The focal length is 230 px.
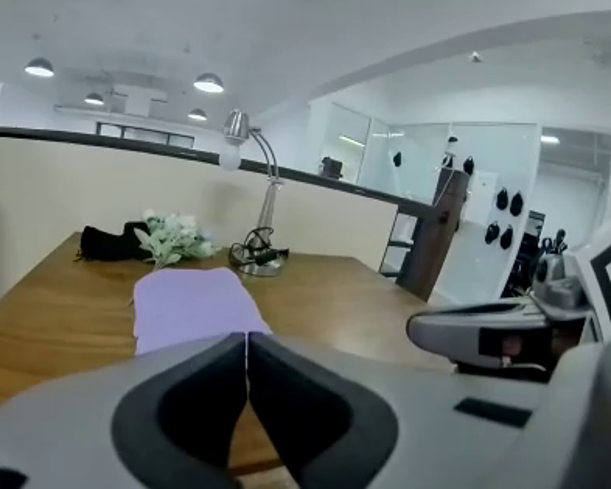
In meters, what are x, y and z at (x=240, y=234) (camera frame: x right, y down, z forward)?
(-0.205, -0.031, 0.720)

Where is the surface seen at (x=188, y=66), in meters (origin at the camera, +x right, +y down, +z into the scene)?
(-2.069, -3.450, 3.336)

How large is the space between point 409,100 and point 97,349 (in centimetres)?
474.2

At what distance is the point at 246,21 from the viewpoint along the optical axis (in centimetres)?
252.7

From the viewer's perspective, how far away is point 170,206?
58.2 centimetres

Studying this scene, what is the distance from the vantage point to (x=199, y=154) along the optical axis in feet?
1.95

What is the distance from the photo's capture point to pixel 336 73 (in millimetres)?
2219

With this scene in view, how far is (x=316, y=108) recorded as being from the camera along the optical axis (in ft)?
10.82

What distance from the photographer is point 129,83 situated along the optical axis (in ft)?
11.05

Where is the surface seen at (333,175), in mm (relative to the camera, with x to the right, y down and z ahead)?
(326, -757, 2568)

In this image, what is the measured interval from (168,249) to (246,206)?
295 millimetres

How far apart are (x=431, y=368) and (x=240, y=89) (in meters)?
5.25

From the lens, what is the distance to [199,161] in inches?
23.15

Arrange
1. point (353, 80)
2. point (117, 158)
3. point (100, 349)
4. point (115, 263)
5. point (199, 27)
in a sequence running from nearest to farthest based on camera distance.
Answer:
point (100, 349) < point (115, 263) < point (117, 158) < point (353, 80) < point (199, 27)

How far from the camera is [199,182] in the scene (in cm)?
60.6

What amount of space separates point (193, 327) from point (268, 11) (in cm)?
399.9

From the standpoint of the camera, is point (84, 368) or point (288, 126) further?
point (288, 126)

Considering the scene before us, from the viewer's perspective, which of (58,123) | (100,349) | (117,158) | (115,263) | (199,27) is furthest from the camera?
(58,123)

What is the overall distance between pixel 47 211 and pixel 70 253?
0.683 ft

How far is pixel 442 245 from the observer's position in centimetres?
148.1

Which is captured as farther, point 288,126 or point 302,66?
point 288,126

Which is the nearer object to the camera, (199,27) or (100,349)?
(100,349)

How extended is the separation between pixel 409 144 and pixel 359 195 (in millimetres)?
3620
